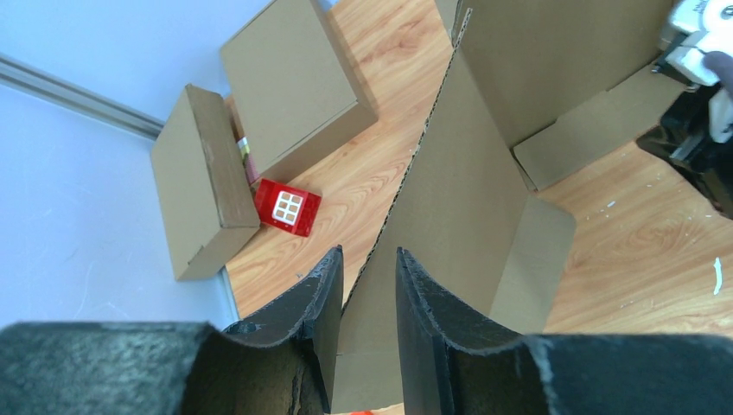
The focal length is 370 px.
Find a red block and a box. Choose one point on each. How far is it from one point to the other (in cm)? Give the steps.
Red block: pixel (286, 205), depth ≈ 54.8 cm
Box: pixel (207, 203), depth ≈ 52.8 cm
Offset in the image plane ≈ 10.9 cm
Depth offset = 54.8 − 52.8 = 2.0 cm
Total distance = √(offset in the image plane² + depth offset²) = √(10.9² + 2.0²) = 11.1 cm
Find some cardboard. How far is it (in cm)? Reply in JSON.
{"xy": [487, 237], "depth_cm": 35.9}
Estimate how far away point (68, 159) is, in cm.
55.0
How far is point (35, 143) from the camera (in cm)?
52.0
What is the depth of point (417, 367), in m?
0.08
